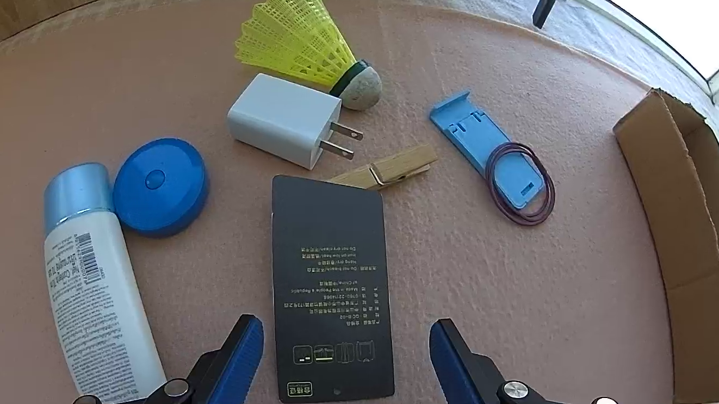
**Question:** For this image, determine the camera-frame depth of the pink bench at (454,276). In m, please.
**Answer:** Around 0.154 m

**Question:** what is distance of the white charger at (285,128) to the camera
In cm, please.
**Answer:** Around 14.4 cm

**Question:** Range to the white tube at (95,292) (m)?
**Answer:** Around 0.103 m

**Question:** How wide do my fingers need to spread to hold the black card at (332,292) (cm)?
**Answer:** Around 4.9 cm

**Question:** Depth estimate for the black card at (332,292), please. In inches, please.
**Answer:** Around 5.4 in

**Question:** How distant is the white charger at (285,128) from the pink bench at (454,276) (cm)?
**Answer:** Around 10.5 cm

